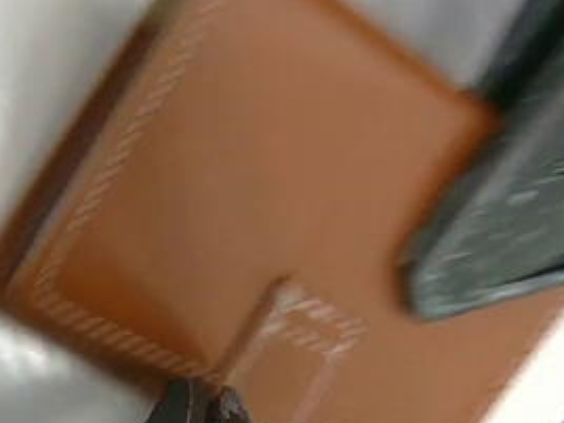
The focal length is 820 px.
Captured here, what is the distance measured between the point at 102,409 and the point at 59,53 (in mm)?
66

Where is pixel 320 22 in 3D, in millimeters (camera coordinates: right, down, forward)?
(6, -30, 139)

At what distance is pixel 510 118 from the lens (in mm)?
156

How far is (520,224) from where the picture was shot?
158mm

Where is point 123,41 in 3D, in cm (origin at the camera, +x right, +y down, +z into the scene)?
(-3.0, -3.2, 15.5)

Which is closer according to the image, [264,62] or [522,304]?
[264,62]

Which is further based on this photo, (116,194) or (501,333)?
(501,333)

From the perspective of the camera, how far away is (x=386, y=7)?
0.205 meters

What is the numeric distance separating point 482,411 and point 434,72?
0.072 metres

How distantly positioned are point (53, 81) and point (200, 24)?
34 mm

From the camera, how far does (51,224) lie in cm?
12.9

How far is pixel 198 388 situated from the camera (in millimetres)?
139

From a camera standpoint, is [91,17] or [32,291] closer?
[32,291]

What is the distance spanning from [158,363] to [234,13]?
2.36 inches

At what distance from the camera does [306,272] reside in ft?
0.492

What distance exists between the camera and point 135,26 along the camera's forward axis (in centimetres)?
14.7

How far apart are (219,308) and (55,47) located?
5.6 centimetres

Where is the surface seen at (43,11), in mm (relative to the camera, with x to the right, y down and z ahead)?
(-43, -36, 148)

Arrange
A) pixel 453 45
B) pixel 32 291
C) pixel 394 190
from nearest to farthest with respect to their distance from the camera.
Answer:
pixel 32 291 → pixel 394 190 → pixel 453 45

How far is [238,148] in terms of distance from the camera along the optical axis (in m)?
0.139

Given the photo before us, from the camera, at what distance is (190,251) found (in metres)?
0.139

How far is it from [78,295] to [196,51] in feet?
0.143

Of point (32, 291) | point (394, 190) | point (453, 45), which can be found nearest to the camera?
point (32, 291)
